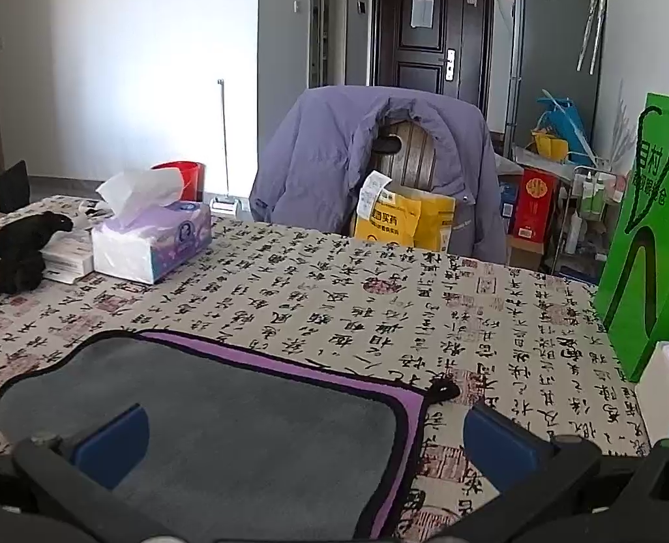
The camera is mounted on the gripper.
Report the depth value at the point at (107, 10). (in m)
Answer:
2.782
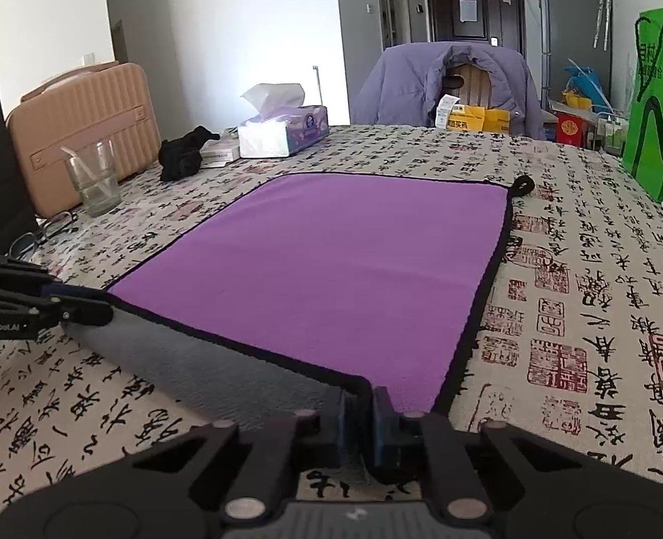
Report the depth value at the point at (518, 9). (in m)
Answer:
3.266
